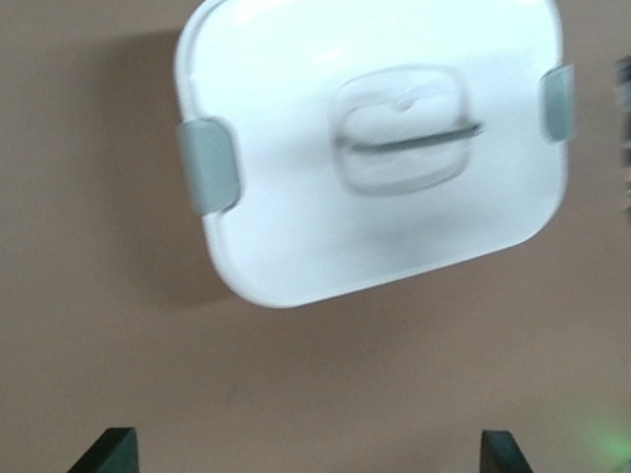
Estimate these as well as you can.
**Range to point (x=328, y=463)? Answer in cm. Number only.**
66.7

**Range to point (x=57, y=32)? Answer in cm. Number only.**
49.9

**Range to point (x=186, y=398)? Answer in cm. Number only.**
59.4

